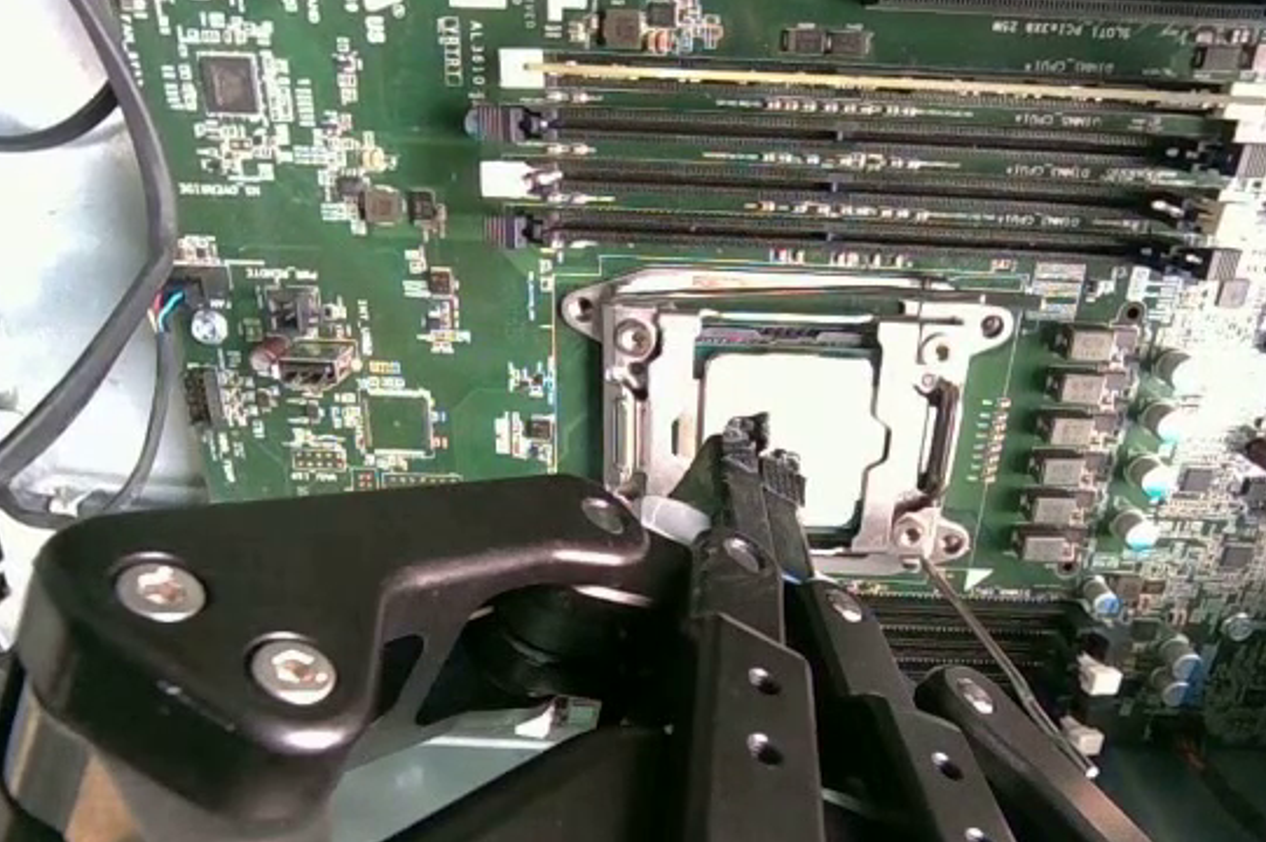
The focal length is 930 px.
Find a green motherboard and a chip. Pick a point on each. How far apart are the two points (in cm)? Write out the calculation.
Green motherboard: at (1150, 190), depth ≈ 19.5 cm
Chip: at (230, 78), depth ≈ 19.1 cm
Offset in the image plane ≈ 19.5 cm
Depth offset = 19.5 − 19.1 = 0.4 cm
Straight-line distance = √(offset in the image plane² + depth offset²) = √(19.5² + 0.4²) = 19.5 cm
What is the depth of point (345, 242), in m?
0.206
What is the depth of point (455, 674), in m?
0.109
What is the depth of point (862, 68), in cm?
18.8
